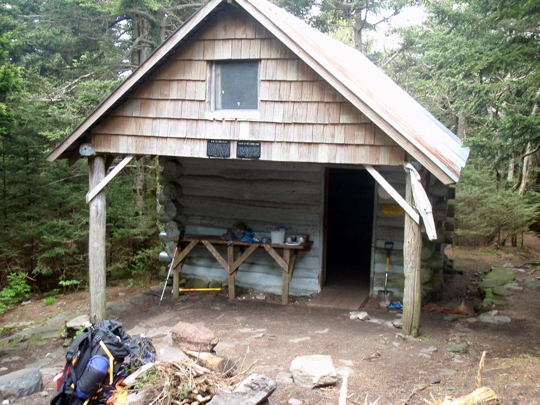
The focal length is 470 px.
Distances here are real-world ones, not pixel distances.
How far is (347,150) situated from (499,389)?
368cm

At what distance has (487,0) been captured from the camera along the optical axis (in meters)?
7.66

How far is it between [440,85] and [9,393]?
1536 centimetres

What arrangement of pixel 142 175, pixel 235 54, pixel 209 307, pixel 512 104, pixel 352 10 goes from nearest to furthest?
1. pixel 235 54
2. pixel 209 307
3. pixel 512 104
4. pixel 142 175
5. pixel 352 10

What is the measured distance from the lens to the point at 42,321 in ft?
30.2

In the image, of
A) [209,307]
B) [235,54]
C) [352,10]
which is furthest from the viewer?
[352,10]

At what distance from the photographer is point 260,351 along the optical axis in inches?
265

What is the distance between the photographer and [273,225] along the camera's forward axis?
9.92 meters

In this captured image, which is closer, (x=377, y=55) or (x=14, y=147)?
(x=14, y=147)

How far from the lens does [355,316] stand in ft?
27.0

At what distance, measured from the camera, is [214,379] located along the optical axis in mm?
4887

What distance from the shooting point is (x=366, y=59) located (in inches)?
584

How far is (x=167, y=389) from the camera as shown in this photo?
14.8ft

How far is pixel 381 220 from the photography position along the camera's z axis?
913cm

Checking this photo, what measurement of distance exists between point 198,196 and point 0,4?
24.9 feet

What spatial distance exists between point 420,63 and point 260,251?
13.9 meters

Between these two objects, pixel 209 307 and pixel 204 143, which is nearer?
pixel 204 143

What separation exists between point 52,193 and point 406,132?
9.36 meters

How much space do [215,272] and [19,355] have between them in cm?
432

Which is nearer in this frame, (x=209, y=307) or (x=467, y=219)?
(x=209, y=307)

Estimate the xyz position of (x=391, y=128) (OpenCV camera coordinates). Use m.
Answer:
(1.68, -1.03, 6.43)

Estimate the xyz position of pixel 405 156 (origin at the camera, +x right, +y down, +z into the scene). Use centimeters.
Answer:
(197, -67, 677)

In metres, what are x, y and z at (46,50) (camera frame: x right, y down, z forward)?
(-7.28, -4.95, 15.18)
